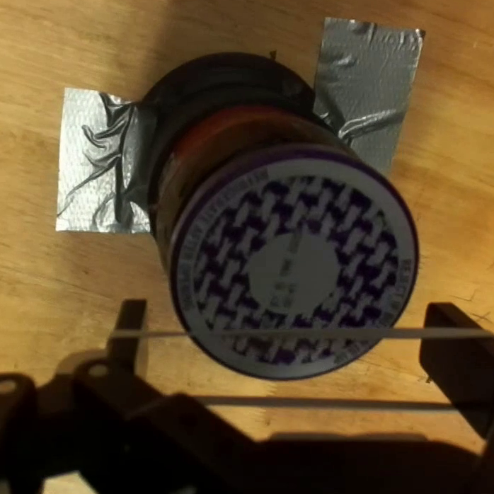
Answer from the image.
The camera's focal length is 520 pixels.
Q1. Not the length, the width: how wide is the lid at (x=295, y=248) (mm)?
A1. 67 mm

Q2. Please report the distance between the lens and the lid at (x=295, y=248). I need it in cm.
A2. 13.8 cm

